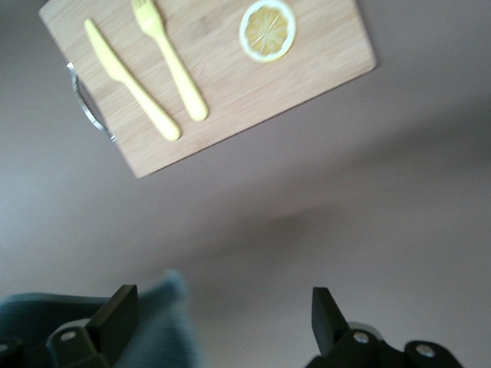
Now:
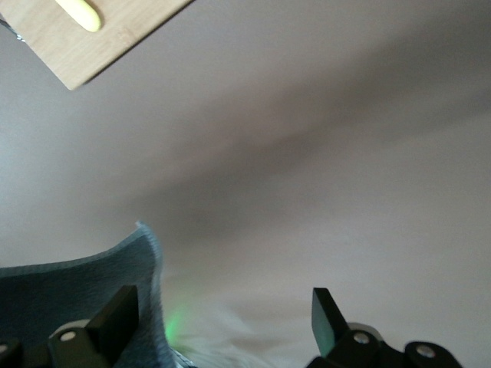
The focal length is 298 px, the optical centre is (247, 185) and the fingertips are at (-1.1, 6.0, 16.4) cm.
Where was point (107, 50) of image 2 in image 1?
[177, 154]
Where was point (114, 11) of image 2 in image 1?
[191, 129]
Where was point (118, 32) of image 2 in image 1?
[190, 142]
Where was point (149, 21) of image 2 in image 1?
[216, 138]
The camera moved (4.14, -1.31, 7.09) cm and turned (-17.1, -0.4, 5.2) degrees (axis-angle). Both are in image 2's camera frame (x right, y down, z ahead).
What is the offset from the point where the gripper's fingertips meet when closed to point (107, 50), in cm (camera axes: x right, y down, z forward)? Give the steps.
In image 1: (177, 154)
Lens distortion: small
With the camera's turn undone = (177, 154) rotated by (17.1, 0.4, -5.2) degrees = (167, 66)
Disparity in x = 167 − 107 = 60 px
Pixels from centre = 167 − 247 = -80 px
Depth = (focal length × move right − pixels from centre × move ahead) ÷ disparity = (298 × 4.14 − (-80) × 7.09) ÷ 60 = (1233.72 − (-567.2)) ÷ 60 = 1800.92 ÷ 60 = 30.0 cm
Right of the camera ≈ -14.2 cm
Down from the camera ≈ -13.7 cm
From the fingertips = (right, down, depth) − fingertips = (-14.2, -13.7, 30.0) − (-1.1, 6.0, 16.4) = (-13.1, -19.7, 13.6) cm
Is that point where the fingertips would close? no
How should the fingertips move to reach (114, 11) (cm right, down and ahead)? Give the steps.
In image 1: (191, 129)
Lens distortion: small
With the camera's turn undone = (191, 129) rotated by (17.1, 0.4, -5.2) degrees = (178, 35)
Disparity in x = 178 − 114 = 64 px
Pixels from centre = 178 − 247 = -69 px
Depth = (focal length × move right − pixels from centre × move ahead) ÷ disparity = (298 × 4.14 − (-69) × 7.09) ÷ 64 = (1233.72 − (-489.21)) ÷ 64 = 1722.93 ÷ 64 = 26.9 cm
Right of the camera ≈ -12.1 cm
Down from the camera ≈ -15.9 cm
From the fingertips = (right, down, depth) − fingertips = (-12.1, -15.9, 26.9) − (-1.1, 6.0, 16.4) = (-11.0, -21.9, 10.5) cm
Is that point where the fingertips would close? no
